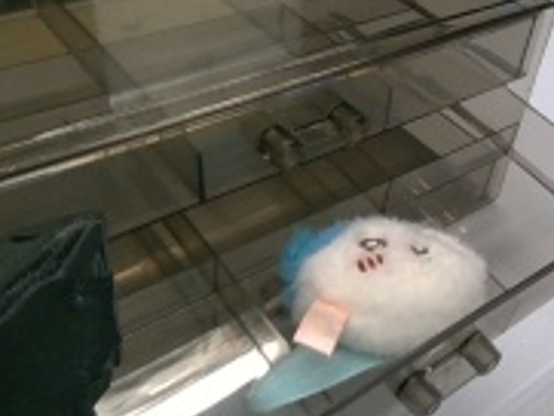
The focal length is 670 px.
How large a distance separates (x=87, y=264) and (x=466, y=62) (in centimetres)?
18.2

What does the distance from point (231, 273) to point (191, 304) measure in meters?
0.016

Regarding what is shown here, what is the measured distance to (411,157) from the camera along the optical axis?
0.868 ft

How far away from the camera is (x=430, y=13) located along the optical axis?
0.285 meters

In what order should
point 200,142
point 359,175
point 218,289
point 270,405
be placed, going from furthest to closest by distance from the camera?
point 359,175 > point 218,289 > point 200,142 > point 270,405

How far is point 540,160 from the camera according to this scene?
26.2 cm

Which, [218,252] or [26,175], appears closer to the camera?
[26,175]

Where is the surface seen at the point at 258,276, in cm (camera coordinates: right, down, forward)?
(-0.6, 2.4, 23.4)

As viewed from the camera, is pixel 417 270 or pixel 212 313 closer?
pixel 417 270

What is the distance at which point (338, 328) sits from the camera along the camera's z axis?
0.172 meters

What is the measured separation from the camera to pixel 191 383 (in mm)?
236

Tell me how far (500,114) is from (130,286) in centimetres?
15.7

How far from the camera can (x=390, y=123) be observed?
23.0 cm

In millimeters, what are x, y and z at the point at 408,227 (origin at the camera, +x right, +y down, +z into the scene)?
(40, 6, 198)

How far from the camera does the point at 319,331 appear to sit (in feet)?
0.559

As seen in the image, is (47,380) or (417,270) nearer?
(47,380)

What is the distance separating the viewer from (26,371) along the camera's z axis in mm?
76

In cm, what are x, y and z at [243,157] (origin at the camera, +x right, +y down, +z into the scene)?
(-0.9, -1.5, 20.1)

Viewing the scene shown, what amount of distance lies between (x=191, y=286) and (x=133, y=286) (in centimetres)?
1.8

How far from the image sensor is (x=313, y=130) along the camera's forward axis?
0.209 metres

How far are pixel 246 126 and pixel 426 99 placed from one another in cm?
7.4

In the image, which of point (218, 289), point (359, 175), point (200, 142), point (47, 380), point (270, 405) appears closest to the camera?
point (47, 380)

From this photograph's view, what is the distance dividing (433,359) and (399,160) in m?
0.099
